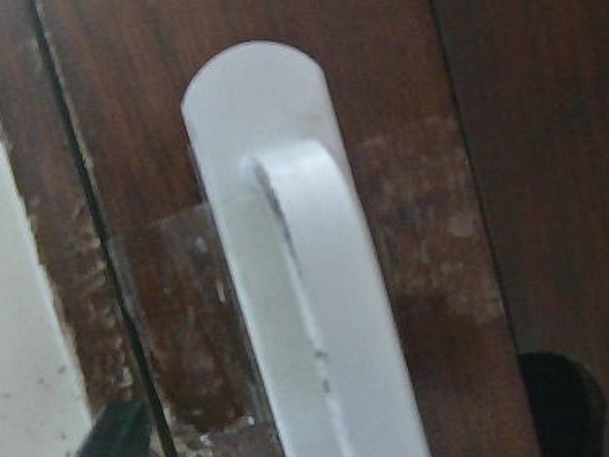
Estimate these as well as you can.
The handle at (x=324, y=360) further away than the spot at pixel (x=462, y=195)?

No.

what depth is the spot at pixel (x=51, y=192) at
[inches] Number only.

6.0

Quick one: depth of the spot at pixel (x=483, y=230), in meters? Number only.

0.169

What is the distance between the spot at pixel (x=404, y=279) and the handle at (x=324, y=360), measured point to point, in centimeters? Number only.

4.4

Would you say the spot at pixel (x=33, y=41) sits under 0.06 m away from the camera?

No.

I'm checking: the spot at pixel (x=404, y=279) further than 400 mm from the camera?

No.

